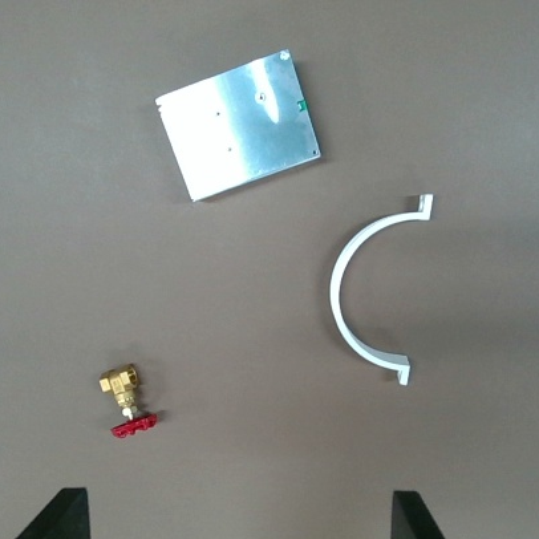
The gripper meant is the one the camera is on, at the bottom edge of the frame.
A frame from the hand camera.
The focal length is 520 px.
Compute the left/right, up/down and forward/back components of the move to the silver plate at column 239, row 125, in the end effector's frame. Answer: Left 2.1 centimetres, up 21.9 centimetres, forward 33.4 centimetres
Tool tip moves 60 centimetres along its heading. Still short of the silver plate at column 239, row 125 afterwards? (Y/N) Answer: N
